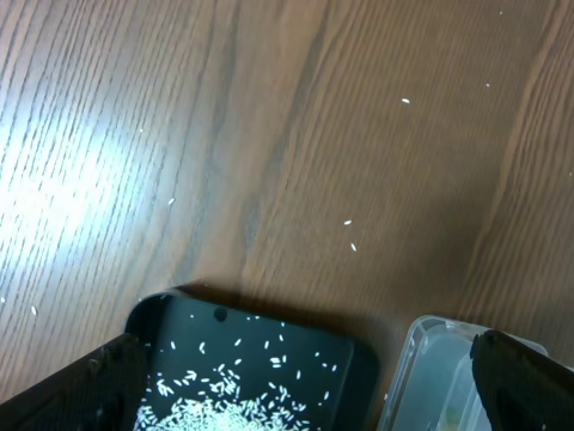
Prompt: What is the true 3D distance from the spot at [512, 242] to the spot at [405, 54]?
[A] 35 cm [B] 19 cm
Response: B

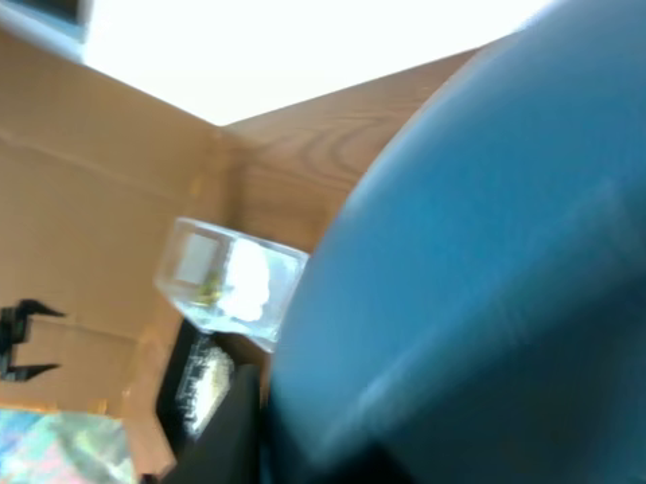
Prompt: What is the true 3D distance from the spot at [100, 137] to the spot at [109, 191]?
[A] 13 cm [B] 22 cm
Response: A

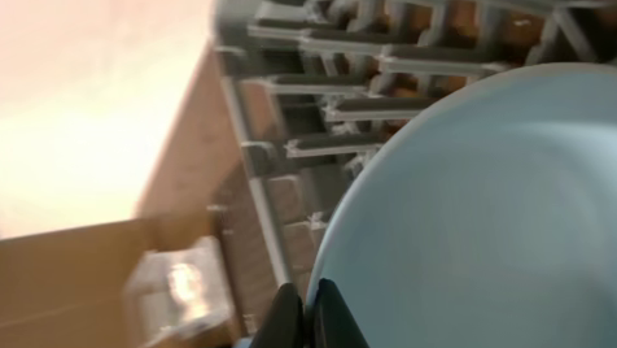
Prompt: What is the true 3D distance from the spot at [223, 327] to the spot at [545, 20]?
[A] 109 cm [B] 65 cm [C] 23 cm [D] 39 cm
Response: B

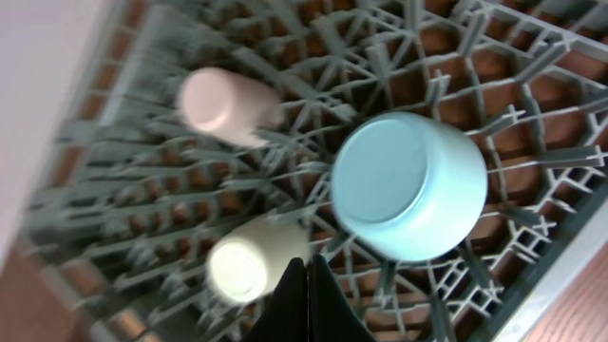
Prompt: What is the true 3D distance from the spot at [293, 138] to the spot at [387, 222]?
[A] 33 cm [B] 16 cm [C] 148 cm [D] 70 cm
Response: B

